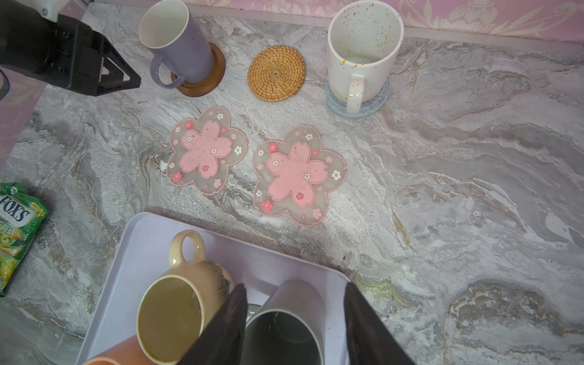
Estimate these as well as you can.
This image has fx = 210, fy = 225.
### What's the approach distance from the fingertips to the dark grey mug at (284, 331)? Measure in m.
0.10

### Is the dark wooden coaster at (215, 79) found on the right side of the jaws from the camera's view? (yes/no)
No

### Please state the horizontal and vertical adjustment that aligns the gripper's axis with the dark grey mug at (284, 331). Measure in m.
0.01 to the left / 0.21 down

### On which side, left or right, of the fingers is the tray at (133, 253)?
left

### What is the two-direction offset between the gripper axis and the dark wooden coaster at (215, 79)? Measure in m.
0.14 to the left / 0.07 up

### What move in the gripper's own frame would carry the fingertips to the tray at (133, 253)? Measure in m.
0.27 to the left / 0.17 down / 0.20 forward

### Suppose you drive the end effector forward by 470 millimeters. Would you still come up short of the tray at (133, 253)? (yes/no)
No

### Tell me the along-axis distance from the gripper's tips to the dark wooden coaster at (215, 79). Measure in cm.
36

